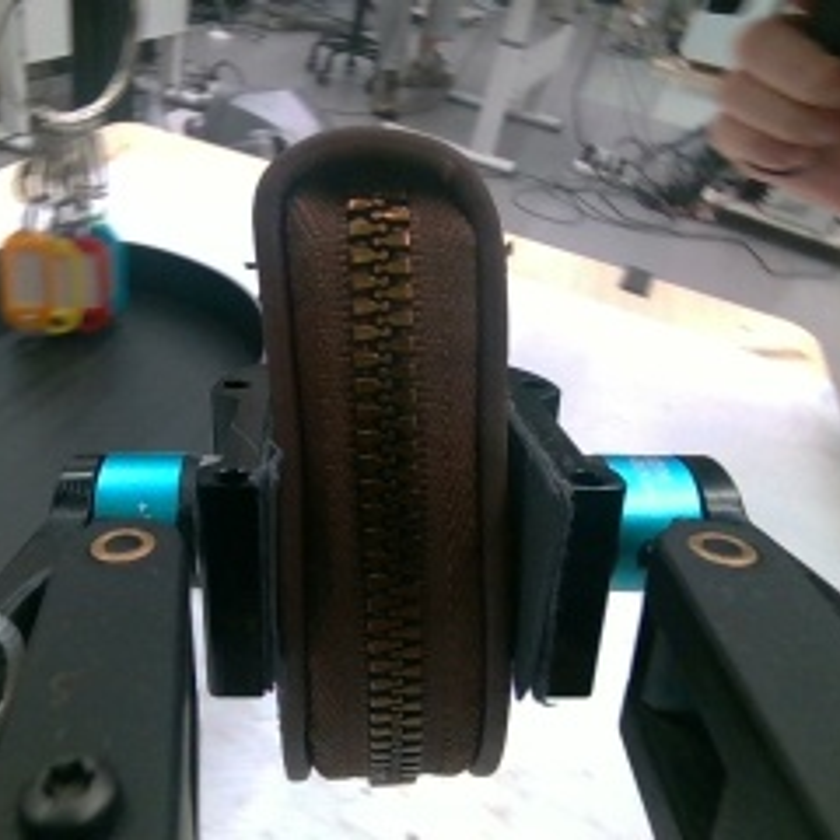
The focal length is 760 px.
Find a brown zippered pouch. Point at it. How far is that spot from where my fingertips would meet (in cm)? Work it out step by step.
Where the fingertips would meet: at (376, 470), depth ≈ 11.4 cm
Brown zippered pouch: at (379, 257), depth ≈ 8.5 cm
Ahead = object depth − fingertip depth = 8.5 − 11.4 = -2.9 cm
Right of the fingertips ≈ -0.2 cm
Down from the fingertips ≈ -2.6 cm
Total distance = √(ahead² + right² + down²) = √((-2.9)² + (-0.2)² + (-2.6)²) = 3.9 cm
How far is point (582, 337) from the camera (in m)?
0.453
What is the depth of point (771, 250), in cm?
242.2
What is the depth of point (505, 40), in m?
2.422
